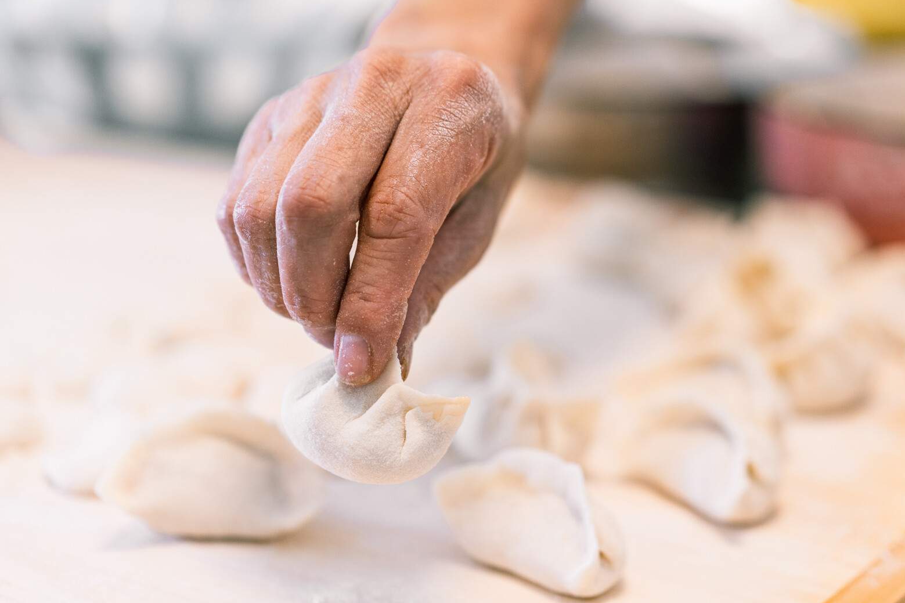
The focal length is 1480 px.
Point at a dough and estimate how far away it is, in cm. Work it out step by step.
Position in the image: (214, 479)
Edges: (105, 472), (323, 485)
Size in the image = √((323 − 105)² + (485 − 472)²) = 218 px
Actual size ≈ 5.9 cm
Distance = focal length × actual size ÷ size in the image = 1480 × 5.9 ÷ 218 = 40.1 cm
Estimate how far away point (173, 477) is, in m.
0.394
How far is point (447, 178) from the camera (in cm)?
37.4
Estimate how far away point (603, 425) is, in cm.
45.8
